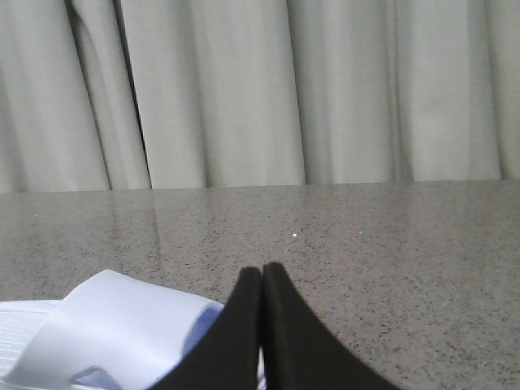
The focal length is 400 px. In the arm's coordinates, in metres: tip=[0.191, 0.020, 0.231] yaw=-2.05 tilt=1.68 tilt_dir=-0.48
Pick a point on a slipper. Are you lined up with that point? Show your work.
Slipper: pixel (119, 333)
Spot straight below the gripper: below the image
Gap right in the image ≈ -0.084 m
Gap up in the image ≈ 0.086 m
Image right, in the arm's axes = (cos(yaw), sin(yaw)) = (cos(-2.05), sin(-2.05)) = (-0.461, -0.887)
Image up, in the arm's axes = (-sin(yaw), cos(yaw)) = (0.887, -0.461)
Move = gap right * image right + gap up * image up = -0.084 * (-0.461, -0.887) + 0.086 * (0.887, -0.461) = (0.115, 0.035) m
Target = tip + move = (0.191, 0.020) + (0.115, 0.035) = (0.306, 0.055) m
Length of the move = sqrt(0.115^2 + 0.035^2) = 0.120 m
Lined up (within 0.02 m)? 0.120 >= 0.02, so no
